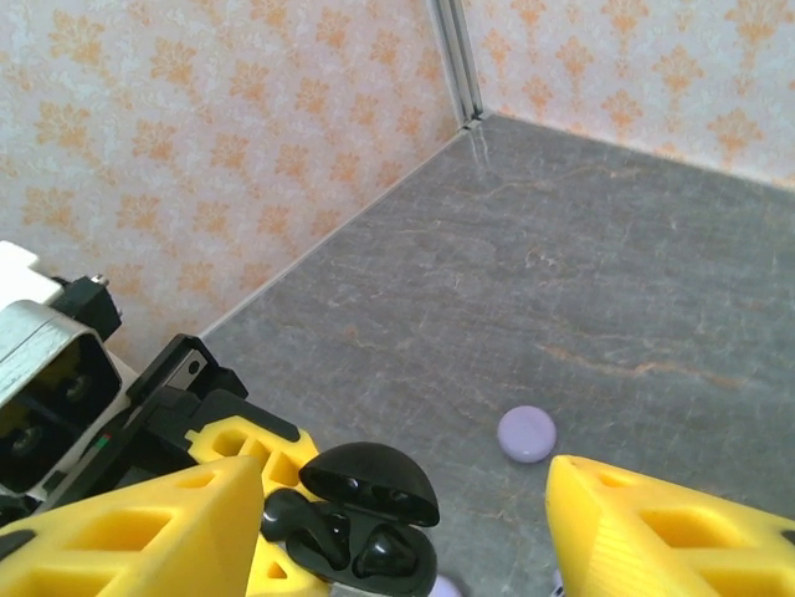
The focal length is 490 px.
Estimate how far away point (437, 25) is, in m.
0.766
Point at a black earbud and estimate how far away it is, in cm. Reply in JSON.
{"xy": [388, 556], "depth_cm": 14.3}
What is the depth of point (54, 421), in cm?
13.8
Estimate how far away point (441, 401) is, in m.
0.482
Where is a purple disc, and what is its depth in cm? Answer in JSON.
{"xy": [526, 432], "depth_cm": 41.3}
